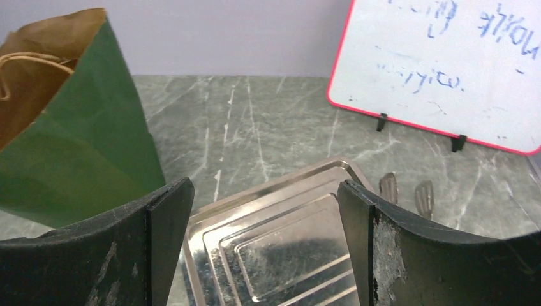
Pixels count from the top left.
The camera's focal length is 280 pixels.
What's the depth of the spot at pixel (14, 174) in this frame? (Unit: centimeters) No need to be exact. 25cm
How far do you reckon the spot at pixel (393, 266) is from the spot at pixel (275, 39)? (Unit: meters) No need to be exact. 0.61m
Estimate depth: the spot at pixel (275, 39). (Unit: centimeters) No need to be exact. 62cm
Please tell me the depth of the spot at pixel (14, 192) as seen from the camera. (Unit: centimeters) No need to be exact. 26cm
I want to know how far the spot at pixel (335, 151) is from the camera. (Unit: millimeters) 557mm
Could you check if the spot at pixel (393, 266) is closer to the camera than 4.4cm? No
